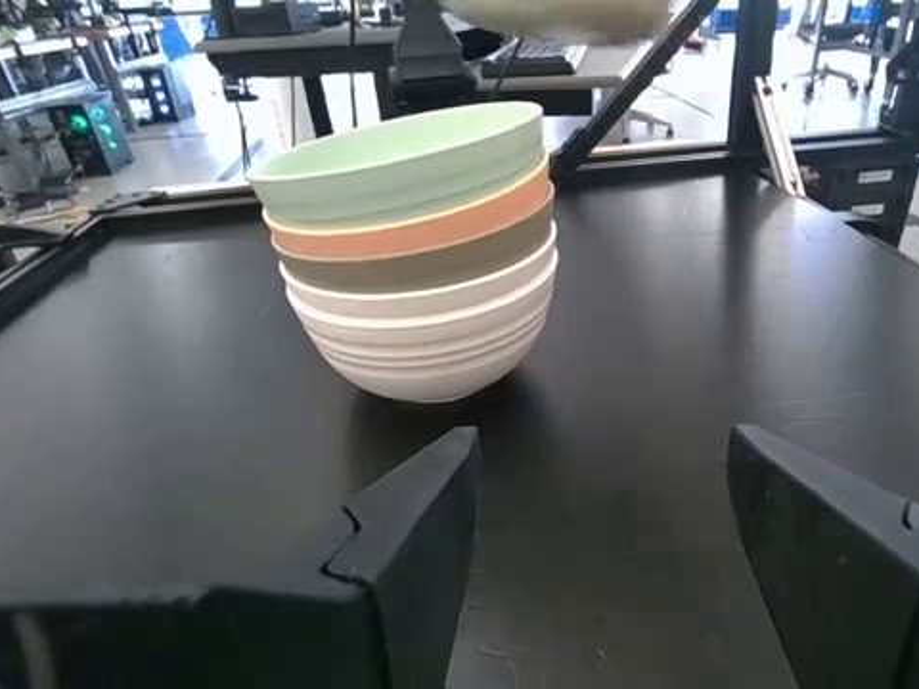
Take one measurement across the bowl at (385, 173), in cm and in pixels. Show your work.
Actual size ≈ 13.5 cm
Opposite edges: (260, 200), (540, 138)
Apparent size = √((540 - 260)² + (200 - 138)²) = 287 px
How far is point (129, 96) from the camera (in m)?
5.179
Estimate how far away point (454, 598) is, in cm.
8.8
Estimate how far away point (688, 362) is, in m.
0.397
